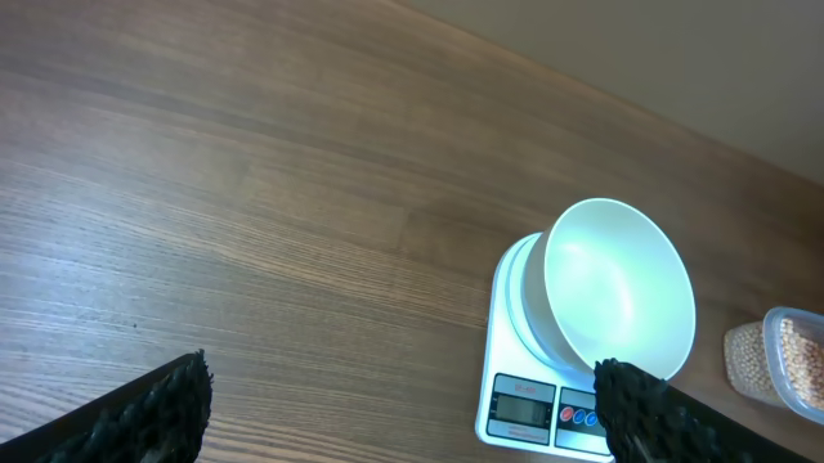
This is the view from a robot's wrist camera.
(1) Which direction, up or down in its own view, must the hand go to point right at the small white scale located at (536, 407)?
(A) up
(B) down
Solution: B
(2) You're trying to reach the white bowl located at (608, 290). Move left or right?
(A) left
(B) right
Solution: B
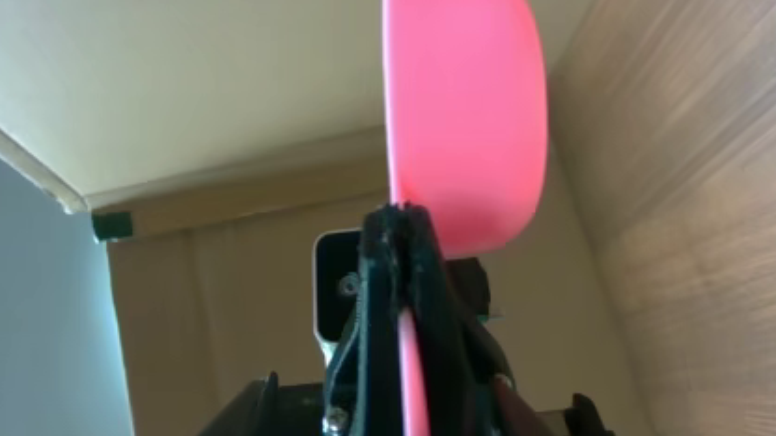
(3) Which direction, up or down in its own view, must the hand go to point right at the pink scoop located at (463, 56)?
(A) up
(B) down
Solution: A
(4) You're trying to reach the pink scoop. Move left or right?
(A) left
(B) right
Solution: B
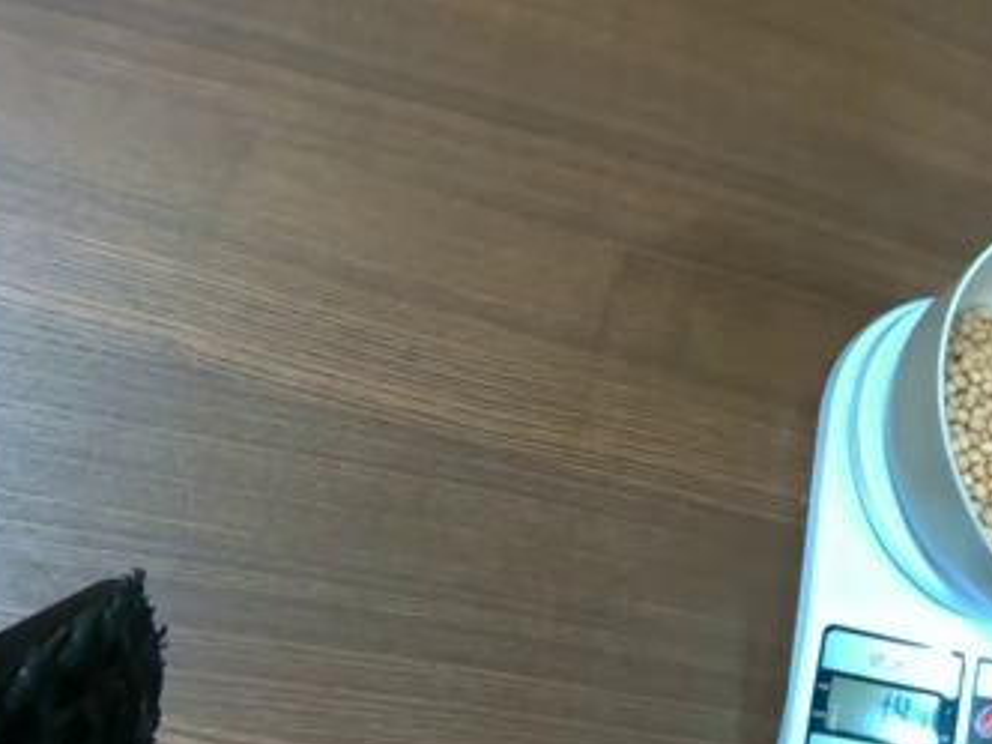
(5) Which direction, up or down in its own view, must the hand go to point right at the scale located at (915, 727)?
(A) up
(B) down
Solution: B
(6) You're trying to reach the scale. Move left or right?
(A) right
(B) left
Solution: A
